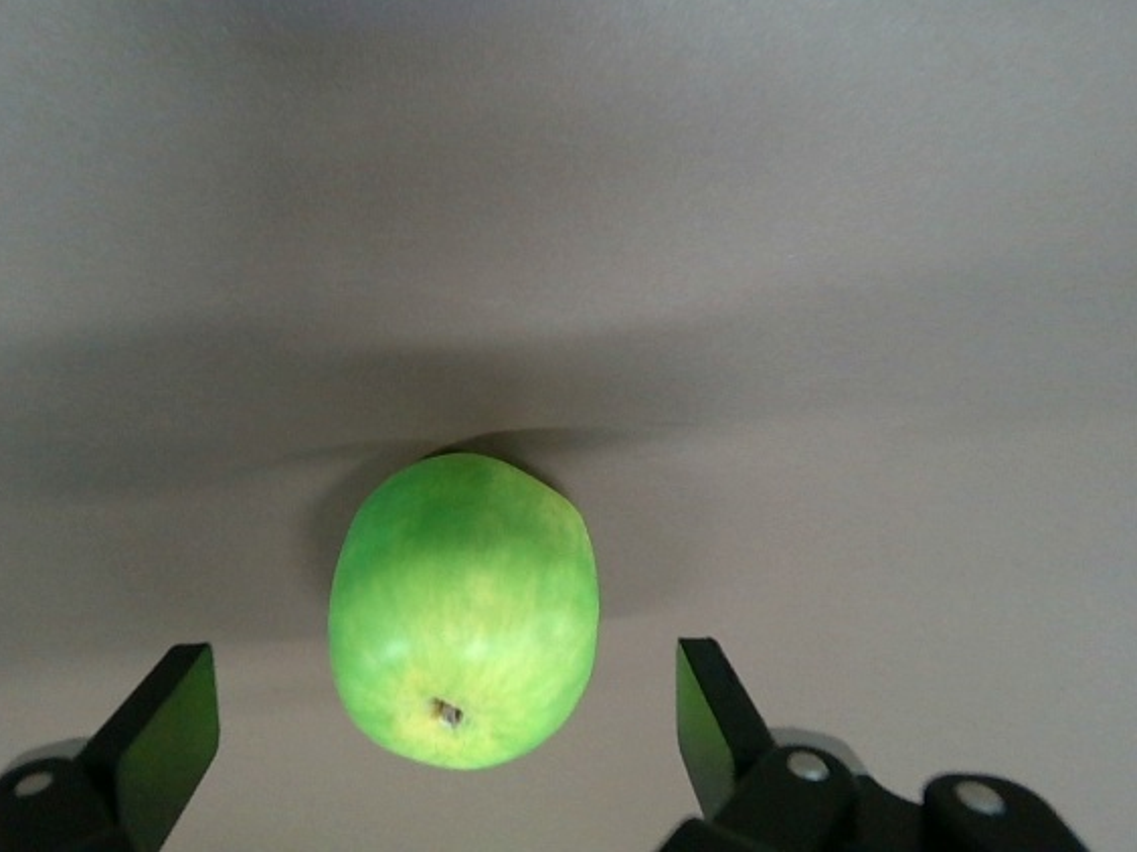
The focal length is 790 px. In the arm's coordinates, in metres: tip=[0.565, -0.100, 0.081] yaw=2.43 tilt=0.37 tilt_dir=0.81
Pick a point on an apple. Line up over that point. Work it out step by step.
Apple: at (464, 634)
Where the gripper would land: (458, 509)
Error right in the picture ≈ 0.001 m
Error up in the picture ≈ -0.019 m
Picture right, in the arm's axes = (cos(yaw), sin(yaw)) = (cos(2.43), sin(2.43)) = (-0.757, 0.653)
Picture up, in the arm's axes = (-sin(yaw), cos(yaw)) = (-0.653, -0.757)
Move = error right × picture right + error up × picture up = 0.001 × (-0.757, 0.653) + (-0.019) × (-0.653, -0.757) = (0.012, 0.015) m
Target = tip + move = (0.565, -0.100) + (0.012, 0.015) = (0.577, -0.085) m
Length of the move = √(0.012² + 0.015²) = 0.019 m
Lined up before moving (within 0.02 m)? 0.019 < 0.02, so yes
